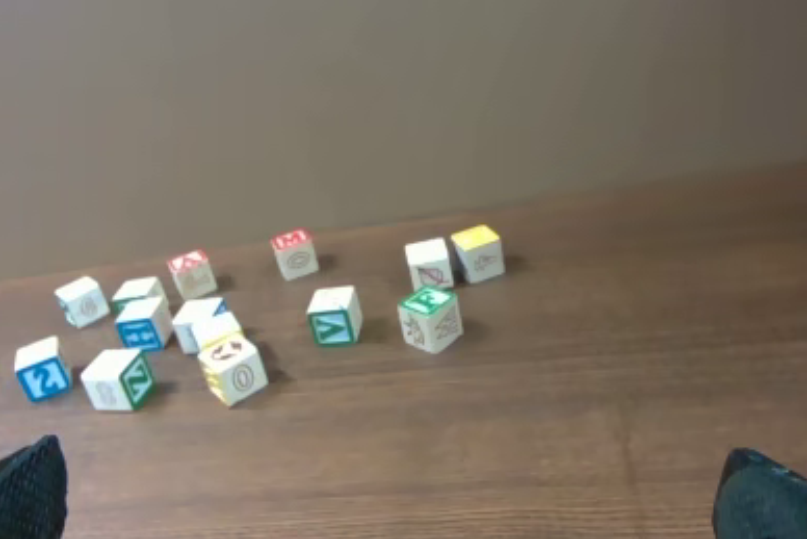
With x set to the pale cube at pixel (233, 363)'s center column, would img[:, :x] contain the green-faced cube at pixel (427, 311)'s center?
=> no
If the column index for the pale cube at pixel (233, 363) were accidentally copied from the green-faced cube at pixel (427, 311), would it be too large or too small, with columns numbered left to right?
=> too large
Which vertical line of a 3x3 composition grid lies farther from the football cube at pixel (117, 377): left or right?
=> right
If the picture stays fixed, which way must the frame move to put the football cube at pixel (117, 377) in the centre, left or right?
=> left
